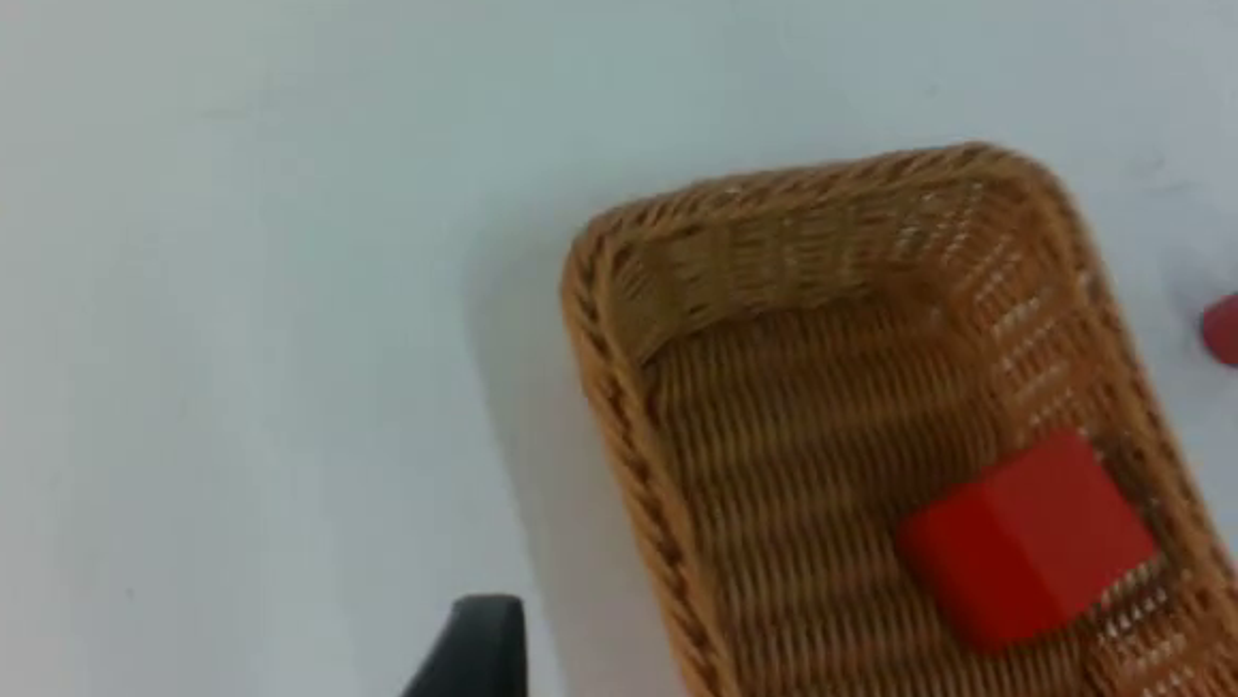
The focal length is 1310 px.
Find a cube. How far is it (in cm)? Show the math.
Location: (1025, 535)
Edges: (940, 603), (1116, 485)
Apparent size = √((1116 - 940)² + (603 - 485)²) = 212 px
Actual size ≈ 7.0 cm
Distance from the camera = focal length × actual size / apparent size = 1310 × 7.0 / 212 = 43.3 cm
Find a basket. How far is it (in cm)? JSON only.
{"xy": [619, 338], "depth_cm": 45.4}
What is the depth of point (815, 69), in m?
0.588
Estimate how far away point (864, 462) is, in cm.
48.7
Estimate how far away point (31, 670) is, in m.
0.398
